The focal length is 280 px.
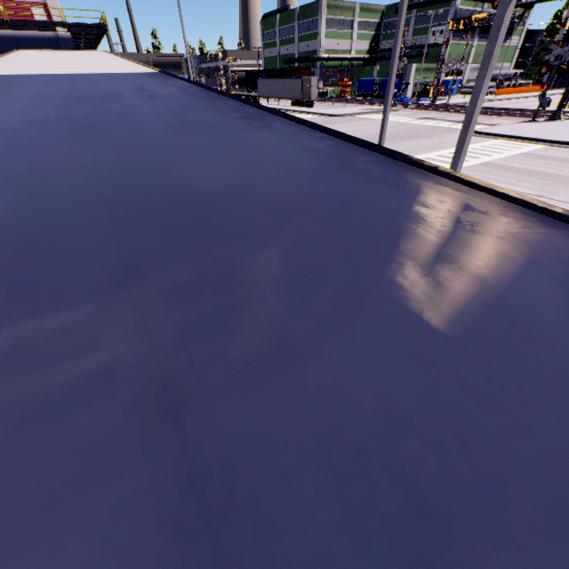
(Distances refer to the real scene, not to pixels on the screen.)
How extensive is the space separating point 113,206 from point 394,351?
987mm

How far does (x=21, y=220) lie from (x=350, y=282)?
102 centimetres

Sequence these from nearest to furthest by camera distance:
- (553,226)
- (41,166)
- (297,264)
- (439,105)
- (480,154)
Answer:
(297,264) < (553,226) < (41,166) < (480,154) < (439,105)

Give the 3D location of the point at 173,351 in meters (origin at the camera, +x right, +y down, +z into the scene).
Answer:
(-0.21, 0.12, 0.53)

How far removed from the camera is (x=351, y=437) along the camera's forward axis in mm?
421

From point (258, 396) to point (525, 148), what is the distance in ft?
76.2

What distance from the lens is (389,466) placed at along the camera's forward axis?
1.29 ft

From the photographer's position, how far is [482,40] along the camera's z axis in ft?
180

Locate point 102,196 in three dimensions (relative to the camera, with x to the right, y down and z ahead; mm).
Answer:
(-658, -317, 1030)

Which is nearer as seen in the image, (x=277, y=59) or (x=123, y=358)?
(x=123, y=358)

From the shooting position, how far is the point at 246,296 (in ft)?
2.13

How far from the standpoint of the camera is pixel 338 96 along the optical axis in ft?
181

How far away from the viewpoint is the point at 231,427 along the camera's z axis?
0.43 m

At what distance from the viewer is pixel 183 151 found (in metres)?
1.47

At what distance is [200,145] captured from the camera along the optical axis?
61.4 inches

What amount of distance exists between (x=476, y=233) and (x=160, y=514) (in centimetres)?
103

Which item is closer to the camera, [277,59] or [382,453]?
[382,453]

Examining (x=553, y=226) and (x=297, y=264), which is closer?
(x=297, y=264)

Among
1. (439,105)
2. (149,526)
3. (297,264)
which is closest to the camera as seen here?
(149,526)

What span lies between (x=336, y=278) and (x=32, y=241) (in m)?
0.85

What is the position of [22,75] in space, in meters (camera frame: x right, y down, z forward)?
(-3.67, -2.93, 3.98)

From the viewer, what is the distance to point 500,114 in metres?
27.7

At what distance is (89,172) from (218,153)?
58 cm
